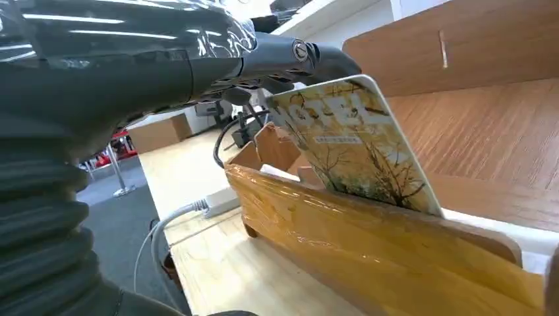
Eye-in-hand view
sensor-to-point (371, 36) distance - 23.4 cm
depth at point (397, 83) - 23.2 cm
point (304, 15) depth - 59.5 cm
